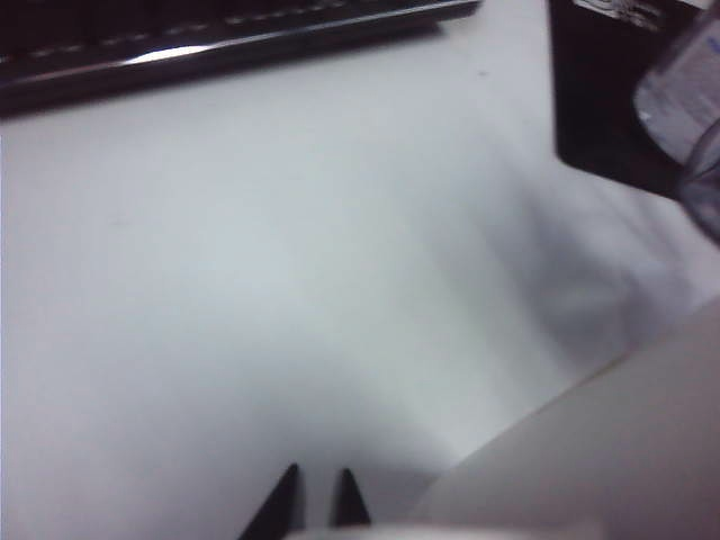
### Is the point at column 128, row 51 nearer the camera than the point at column 377, row 147, or is it the reverse?
The point at column 128, row 51.

### Which would the camera see as farther away: the point at column 557, row 318 or the point at column 234, row 489?
The point at column 557, row 318.

### What's the depth of the point at column 547, row 272 in this frame?
~23.4 cm.

### Tell me the distance from the camera to the point at column 478, row 83.
~28.6 cm.

### I need the actual distance from the point at column 547, row 272 to the point at column 377, row 147, not the on-screen one.
~9.8 cm.

### What's the camera's distance to the point at column 606, row 363?
~21.9 cm.

### Not the pixel distance, the real one: how far is the point at column 557, row 318 from the point at column 234, row 489?
~14.7 cm.

